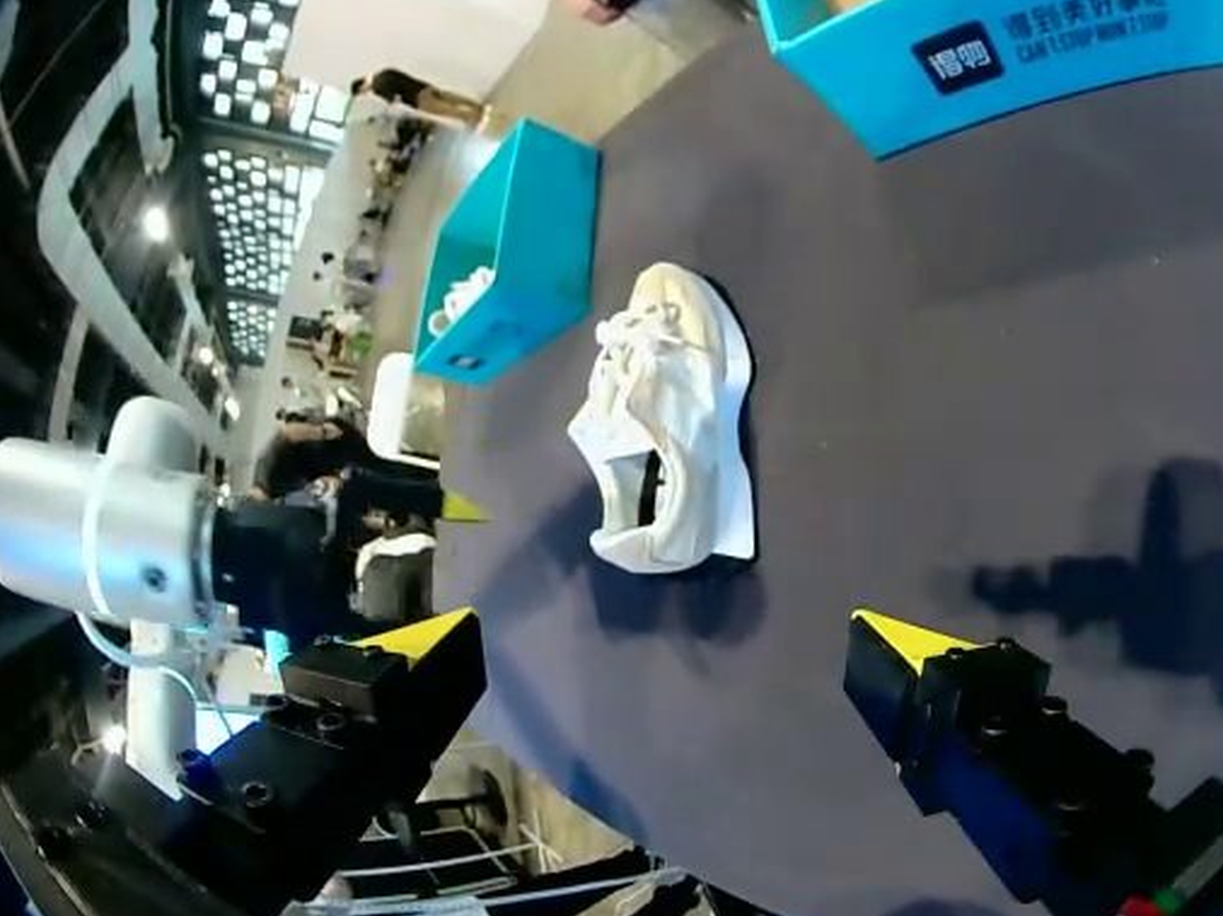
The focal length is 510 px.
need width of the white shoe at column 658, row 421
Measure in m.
0.137
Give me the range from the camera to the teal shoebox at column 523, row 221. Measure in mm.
594
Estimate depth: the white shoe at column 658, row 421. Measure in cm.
36.9
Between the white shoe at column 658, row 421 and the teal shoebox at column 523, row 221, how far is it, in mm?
391
